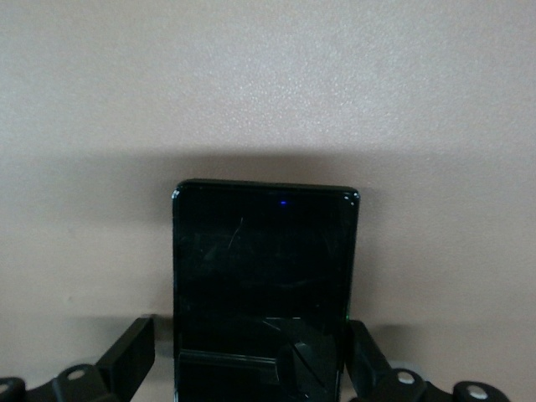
L/R offset from the gripper to the long slim black phone at (265, 268): right by 0.9 centimeters
fingers-to-long slim black phone at (265, 268) vertical offset, gripper frame: up by 4.2 centimeters
